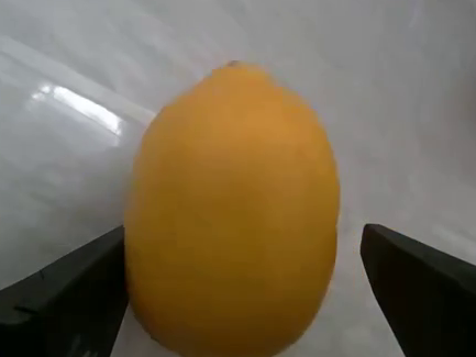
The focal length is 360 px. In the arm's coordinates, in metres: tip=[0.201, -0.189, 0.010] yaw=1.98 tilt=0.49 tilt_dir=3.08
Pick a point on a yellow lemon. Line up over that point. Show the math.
Yellow lemon: pixel (232, 211)
Where the gripper would land: (252, 241)
Gap right in the image ≈ -0.014 m
Gap up in the image ≈ 0.010 m
Image right, in the arm's axes = (cos(yaw), sin(yaw)) = (cos(1.98), sin(1.98)) = (-0.398, 0.917)
Image up, in the arm's axes = (-sin(yaw), cos(yaw)) = (-0.917, -0.398)
Move = gap right × image right + gap up × image up = -0.014 × (-0.398, 0.917) + 0.010 × (-0.917, -0.398) = (-0.004, -0.017) m
Goal = tip + move = (0.201, -0.189) + (-0.004, -0.017) = (0.197, -0.206) m
Distance to move = √((-0.004)² + (-0.017)²) = 0.017 m
Lined up to begin with (within 0.02 m)? 0.017 < 0.02, so yes
